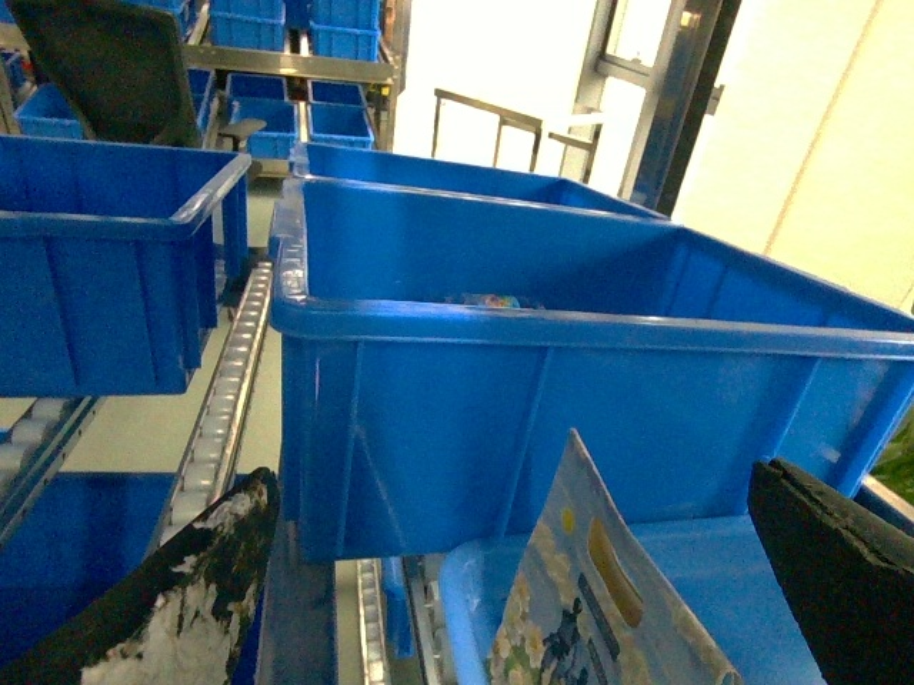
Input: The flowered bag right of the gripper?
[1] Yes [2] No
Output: [1]
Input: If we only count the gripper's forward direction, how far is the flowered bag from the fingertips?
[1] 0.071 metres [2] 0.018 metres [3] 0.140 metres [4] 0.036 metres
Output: [1]
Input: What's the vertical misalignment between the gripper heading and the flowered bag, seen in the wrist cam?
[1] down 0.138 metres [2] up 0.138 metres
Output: [1]
